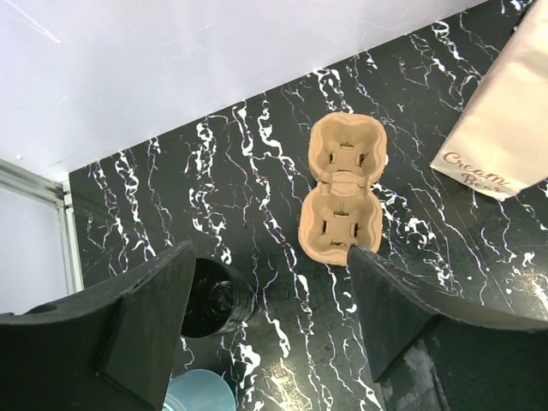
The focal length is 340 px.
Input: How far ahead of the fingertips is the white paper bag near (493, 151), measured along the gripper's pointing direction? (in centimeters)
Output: 22.5 centimeters.
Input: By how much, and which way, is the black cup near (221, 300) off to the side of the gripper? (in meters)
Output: Left 0.073 meters.
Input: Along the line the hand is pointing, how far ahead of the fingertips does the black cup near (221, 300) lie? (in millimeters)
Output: 119 millimeters.
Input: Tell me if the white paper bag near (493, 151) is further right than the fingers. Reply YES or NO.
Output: YES.
